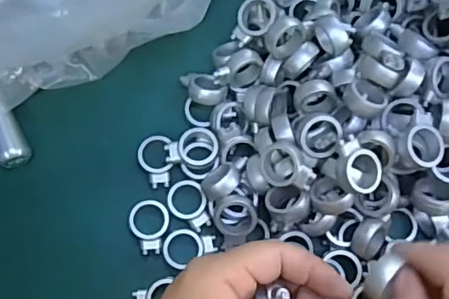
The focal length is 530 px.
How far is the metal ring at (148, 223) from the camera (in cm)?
34.2
